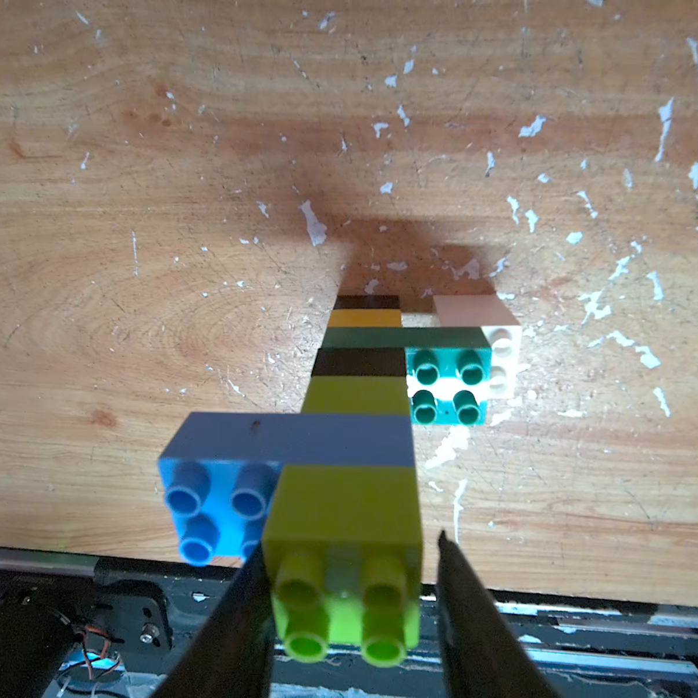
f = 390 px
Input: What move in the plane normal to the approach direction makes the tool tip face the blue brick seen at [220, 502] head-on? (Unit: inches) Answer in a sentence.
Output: It needs 1.2 inches to the left and 0.7 inches up.
